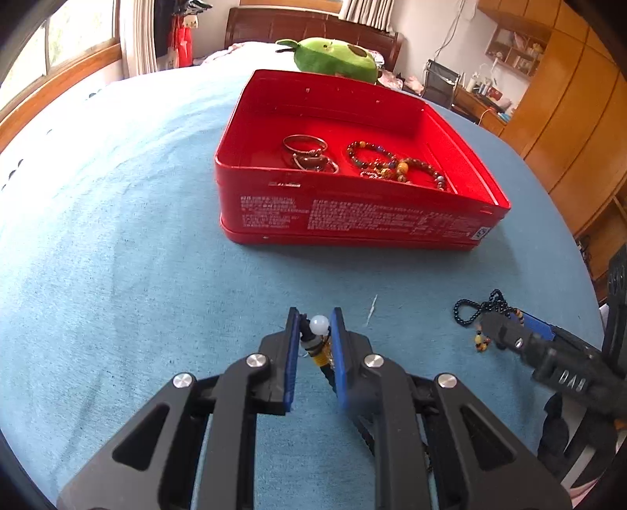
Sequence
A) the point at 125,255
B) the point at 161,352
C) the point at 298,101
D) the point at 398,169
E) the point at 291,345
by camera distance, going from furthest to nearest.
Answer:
the point at 298,101 → the point at 398,169 → the point at 125,255 → the point at 161,352 → the point at 291,345

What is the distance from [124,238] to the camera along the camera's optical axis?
151mm

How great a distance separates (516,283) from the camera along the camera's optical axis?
8.31 inches

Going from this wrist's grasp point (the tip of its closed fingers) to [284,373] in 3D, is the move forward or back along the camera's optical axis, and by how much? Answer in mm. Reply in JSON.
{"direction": "back", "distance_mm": 57}

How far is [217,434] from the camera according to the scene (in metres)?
0.045

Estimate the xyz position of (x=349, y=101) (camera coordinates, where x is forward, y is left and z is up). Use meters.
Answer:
(0.284, -0.049, 0.220)

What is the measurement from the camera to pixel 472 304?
0.180 m

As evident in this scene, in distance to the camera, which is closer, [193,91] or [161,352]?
[161,352]

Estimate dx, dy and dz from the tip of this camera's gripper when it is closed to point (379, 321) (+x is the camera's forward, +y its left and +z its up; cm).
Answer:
(2.9, -4.5, -0.9)

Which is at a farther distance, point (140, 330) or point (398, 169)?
point (398, 169)

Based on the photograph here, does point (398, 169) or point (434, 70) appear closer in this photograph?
point (398, 169)

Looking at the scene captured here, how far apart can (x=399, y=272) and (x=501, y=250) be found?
0.564 feet

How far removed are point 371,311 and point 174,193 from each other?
19.1 centimetres

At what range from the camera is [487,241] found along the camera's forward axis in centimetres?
23.5

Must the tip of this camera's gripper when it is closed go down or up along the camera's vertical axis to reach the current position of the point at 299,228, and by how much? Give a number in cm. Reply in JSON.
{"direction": "up", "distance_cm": 5.5}

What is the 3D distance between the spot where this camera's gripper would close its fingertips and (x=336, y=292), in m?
0.039

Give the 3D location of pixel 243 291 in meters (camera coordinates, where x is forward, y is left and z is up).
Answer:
(0.152, 0.046, -0.022)

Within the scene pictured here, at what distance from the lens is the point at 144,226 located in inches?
6.31

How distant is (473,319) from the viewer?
17.0 cm

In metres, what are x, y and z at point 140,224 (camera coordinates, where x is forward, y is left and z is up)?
(0.160, 0.144, 0.028)

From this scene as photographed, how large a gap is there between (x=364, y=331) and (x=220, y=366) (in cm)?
9.4

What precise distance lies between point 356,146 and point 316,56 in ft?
0.910

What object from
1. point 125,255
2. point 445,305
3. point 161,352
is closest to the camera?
point 161,352

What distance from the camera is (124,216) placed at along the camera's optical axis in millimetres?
161

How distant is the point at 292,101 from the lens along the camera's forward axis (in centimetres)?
27.7

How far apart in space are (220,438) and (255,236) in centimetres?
13.7

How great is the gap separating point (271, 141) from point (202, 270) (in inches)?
6.83
